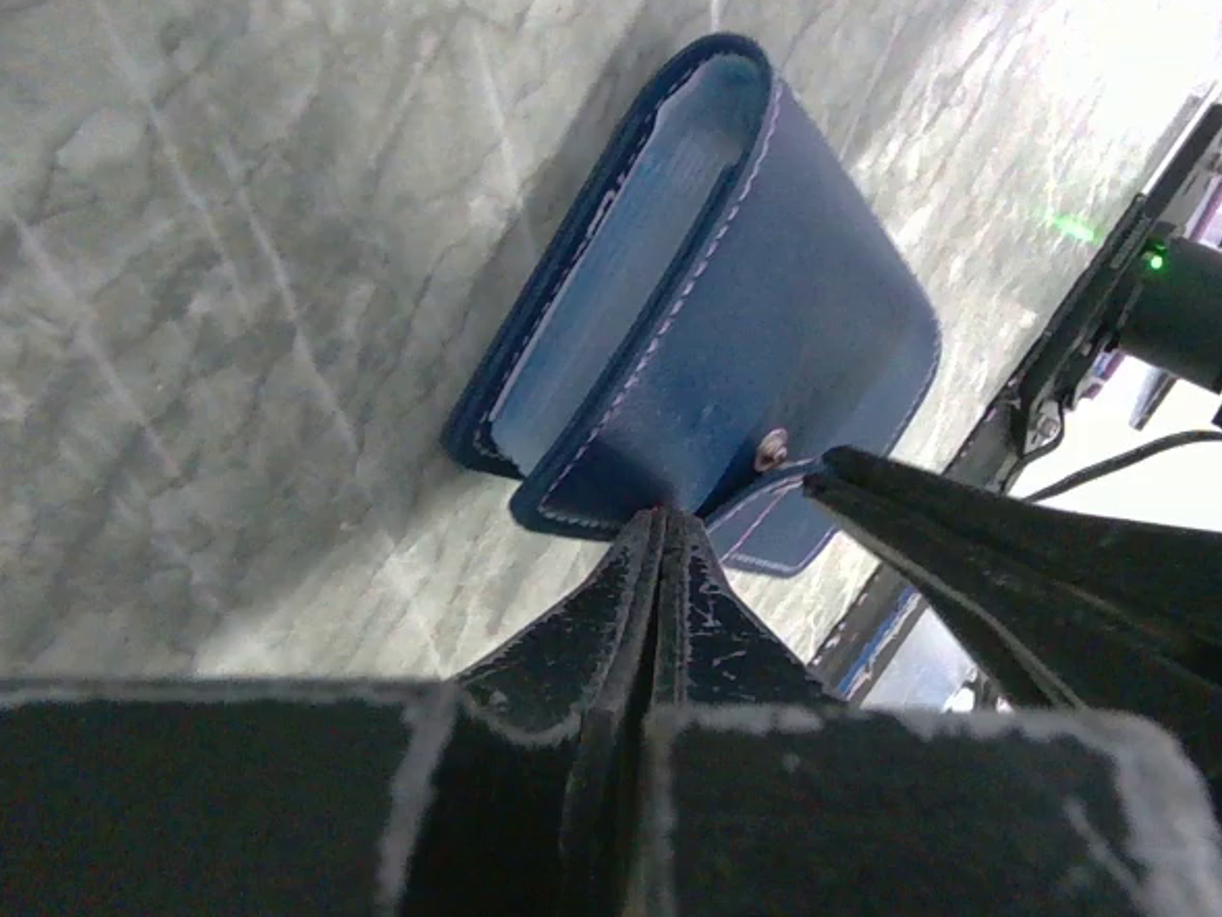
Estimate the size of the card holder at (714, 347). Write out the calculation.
Actual span ≈ 6.9 cm
Edge pixels: (608, 539), (833, 156)
Span in the image = √((833 − 608)² + (539 − 156)²) = 444 px
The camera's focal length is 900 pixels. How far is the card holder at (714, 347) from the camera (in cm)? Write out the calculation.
Distance from the camera = focal length × actual span ÷ span in the image = 900 × 6.9 ÷ 444 = 14.0 cm
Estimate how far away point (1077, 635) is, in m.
0.125
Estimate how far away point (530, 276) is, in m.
0.131
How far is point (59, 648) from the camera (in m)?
0.101
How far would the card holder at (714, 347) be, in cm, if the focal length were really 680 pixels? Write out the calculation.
Distance from the camera = focal length × actual span ÷ span in the image = 680 × 6.9 ÷ 444 = 10.6 cm
